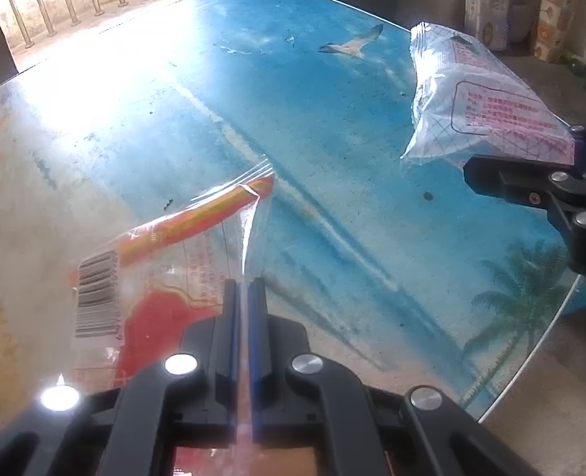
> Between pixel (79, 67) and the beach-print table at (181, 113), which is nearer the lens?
the beach-print table at (181, 113)
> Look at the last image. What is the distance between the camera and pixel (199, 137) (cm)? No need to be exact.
28 cm
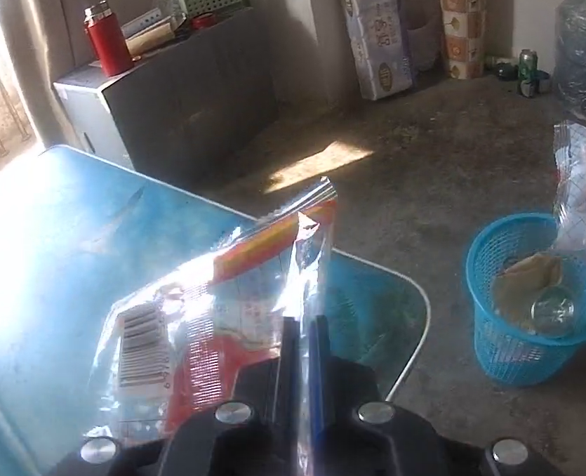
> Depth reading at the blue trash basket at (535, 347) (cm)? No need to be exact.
50 cm
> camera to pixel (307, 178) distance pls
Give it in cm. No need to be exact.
114 cm
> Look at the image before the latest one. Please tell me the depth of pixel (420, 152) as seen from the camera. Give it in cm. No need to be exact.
14 cm
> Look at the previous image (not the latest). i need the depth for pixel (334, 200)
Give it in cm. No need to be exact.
24 cm
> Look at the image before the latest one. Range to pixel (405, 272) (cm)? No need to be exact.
21 cm
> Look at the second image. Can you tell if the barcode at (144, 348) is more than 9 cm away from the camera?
yes
